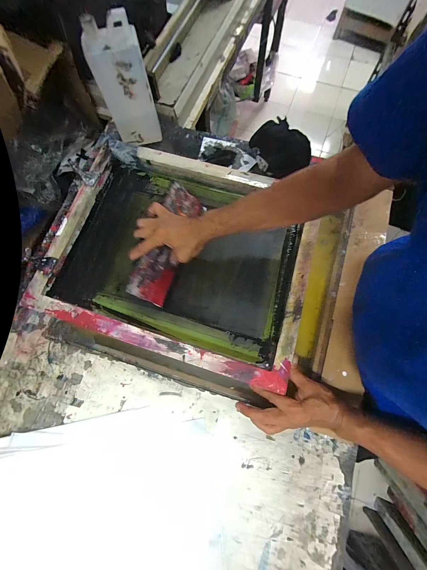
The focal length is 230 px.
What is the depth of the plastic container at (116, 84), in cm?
47.2
